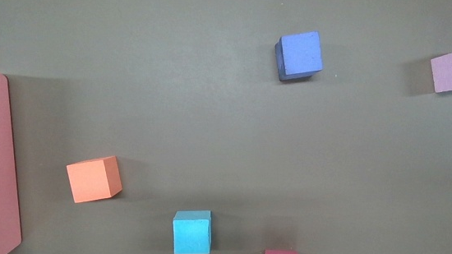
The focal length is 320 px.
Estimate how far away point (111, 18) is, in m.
0.526
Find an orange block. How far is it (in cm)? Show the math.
Position in the image: (94, 178)
Edge pixels: (70, 184), (118, 175)
Size in the image = sqrt((118 - 70)^2 + (184 - 175)^2) = 49 px
Actual size ≈ 7.6 cm
Distance from the camera = focal length * actual size / size in the image = 320 * 7.6 / 49 = 49.6 cm
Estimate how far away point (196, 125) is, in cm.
55.8
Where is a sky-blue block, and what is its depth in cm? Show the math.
Position in the image: (193, 225)
Edge pixels: (173, 232), (210, 232)
Size in the image = 210 - 173 = 37 px
Actual size ≈ 6.0 cm
Distance from the camera = focal length * actual size / size in the image = 320 * 6.0 / 37 = 51.9 cm
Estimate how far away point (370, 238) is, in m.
0.603
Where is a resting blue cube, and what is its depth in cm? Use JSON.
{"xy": [298, 51], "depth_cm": 48.9}
